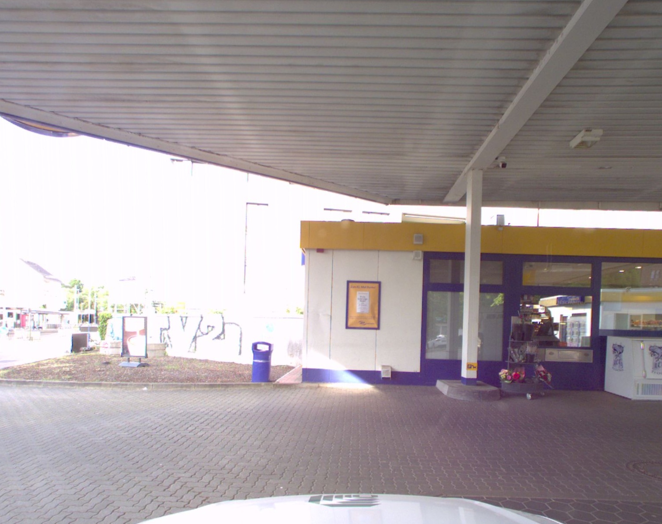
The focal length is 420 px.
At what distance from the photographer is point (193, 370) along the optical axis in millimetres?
11671

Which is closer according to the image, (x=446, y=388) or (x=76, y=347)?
(x=446, y=388)

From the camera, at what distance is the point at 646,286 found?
549 inches

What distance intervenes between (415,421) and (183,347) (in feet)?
45.8

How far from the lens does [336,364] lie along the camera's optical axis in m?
9.14

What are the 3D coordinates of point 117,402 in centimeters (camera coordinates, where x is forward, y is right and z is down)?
(792, -411, 267)

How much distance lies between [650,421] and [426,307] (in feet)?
14.6

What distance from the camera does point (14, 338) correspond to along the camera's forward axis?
3453 cm

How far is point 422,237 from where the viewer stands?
9.38 meters

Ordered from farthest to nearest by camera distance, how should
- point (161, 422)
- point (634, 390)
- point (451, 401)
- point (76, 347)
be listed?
point (76, 347), point (634, 390), point (451, 401), point (161, 422)

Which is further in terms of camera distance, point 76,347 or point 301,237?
point 76,347

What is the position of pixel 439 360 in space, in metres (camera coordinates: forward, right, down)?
(9.06, 2.39, 2.11)

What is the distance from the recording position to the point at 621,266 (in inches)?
404

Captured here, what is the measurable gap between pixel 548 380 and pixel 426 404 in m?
2.55

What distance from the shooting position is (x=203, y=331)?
17030 mm

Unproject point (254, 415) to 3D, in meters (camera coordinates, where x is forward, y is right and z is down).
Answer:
(6.61, -1.24, 2.44)

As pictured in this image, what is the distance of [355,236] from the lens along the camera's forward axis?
9.49 m

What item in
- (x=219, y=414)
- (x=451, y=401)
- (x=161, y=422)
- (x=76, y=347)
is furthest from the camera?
(x=76, y=347)

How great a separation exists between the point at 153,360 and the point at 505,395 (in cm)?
1245

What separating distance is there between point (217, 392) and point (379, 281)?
4.20 metres

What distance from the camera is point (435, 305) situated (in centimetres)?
933

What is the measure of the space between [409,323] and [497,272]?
223 cm

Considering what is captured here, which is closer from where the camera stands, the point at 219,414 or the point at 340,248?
the point at 219,414
